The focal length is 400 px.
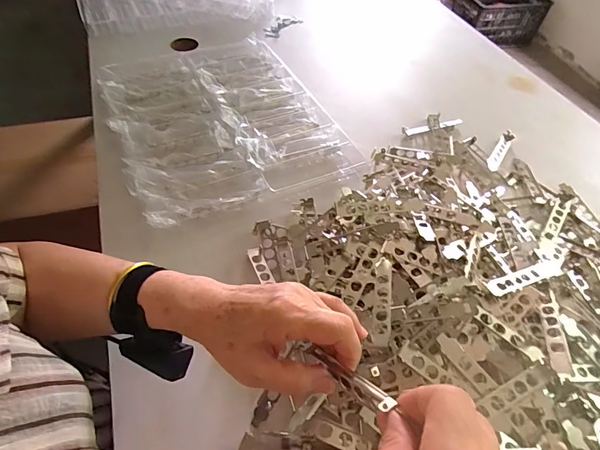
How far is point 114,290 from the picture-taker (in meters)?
0.354

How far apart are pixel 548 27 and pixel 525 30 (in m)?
0.115

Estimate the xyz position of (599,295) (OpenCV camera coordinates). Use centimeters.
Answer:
(37.2, 8.7, 49.1)

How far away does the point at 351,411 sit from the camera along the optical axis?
15.38 inches

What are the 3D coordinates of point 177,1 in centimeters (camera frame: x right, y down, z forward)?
(-27.1, -49.5, 87.7)

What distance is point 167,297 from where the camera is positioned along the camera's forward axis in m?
0.327

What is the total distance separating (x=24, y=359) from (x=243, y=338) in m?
0.148

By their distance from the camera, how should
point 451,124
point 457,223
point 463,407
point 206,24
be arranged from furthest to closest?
point 206,24 → point 451,124 → point 457,223 → point 463,407

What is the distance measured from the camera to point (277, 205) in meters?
0.570

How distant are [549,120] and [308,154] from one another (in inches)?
19.97

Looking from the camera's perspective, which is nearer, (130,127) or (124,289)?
(124,289)

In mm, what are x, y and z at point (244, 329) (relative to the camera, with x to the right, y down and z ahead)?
(-40, 77, 291)

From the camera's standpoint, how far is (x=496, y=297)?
44.0 cm

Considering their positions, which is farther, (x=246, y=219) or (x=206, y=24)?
(x=206, y=24)

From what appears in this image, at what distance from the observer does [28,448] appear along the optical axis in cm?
24.6

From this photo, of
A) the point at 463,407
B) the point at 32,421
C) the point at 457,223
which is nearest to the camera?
the point at 463,407

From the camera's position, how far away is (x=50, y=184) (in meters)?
0.943

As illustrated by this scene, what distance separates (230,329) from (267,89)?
533 millimetres

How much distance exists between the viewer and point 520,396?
1.249ft

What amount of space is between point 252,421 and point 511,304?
304 millimetres

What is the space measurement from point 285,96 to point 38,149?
694 millimetres

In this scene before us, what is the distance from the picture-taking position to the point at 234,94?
681 mm

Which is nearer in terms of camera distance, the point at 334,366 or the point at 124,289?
the point at 334,366
